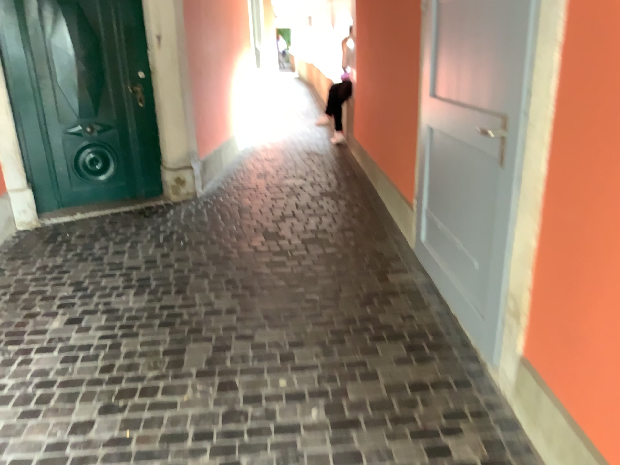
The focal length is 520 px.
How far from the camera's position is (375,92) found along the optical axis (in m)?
4.72

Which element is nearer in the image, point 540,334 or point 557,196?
point 557,196

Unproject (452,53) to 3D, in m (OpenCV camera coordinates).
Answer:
(0.74, -0.89, 2.58)

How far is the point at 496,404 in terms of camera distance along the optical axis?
2115mm

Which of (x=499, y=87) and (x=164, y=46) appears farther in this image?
(x=164, y=46)

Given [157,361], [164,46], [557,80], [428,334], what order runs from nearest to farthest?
[557,80] < [157,361] < [428,334] < [164,46]

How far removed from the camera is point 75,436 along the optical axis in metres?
1.98

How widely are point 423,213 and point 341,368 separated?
131 cm

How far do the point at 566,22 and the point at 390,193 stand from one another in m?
2.76

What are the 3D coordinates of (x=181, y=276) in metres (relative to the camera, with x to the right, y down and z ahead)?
(-0.78, 0.28, 3.30)

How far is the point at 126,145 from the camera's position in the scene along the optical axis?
4.55 m

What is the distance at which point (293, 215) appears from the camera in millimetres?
4289

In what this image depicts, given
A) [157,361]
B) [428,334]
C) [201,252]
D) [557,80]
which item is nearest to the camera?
[557,80]

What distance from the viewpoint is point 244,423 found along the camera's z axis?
6.63ft

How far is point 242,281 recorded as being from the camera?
10.5 feet

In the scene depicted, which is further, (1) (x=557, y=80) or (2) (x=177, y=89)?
(2) (x=177, y=89)

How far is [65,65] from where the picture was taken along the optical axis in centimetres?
416

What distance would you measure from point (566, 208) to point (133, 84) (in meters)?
3.80

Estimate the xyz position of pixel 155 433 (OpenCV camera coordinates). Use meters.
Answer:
(-0.57, 0.77, 1.98)

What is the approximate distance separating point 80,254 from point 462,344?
2.64 metres

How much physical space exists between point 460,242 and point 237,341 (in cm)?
121

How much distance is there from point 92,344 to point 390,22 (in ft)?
10.7

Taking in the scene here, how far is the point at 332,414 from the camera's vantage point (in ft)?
6.78
